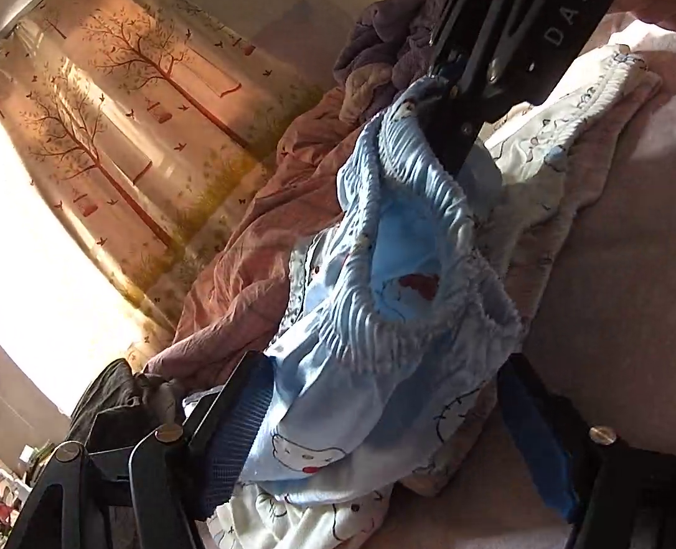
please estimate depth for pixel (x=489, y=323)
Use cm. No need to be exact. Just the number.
9
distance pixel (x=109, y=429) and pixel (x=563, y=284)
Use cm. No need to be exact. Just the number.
43
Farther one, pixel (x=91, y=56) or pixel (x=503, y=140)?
pixel (x=91, y=56)
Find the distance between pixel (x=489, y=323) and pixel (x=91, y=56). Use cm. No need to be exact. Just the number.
182
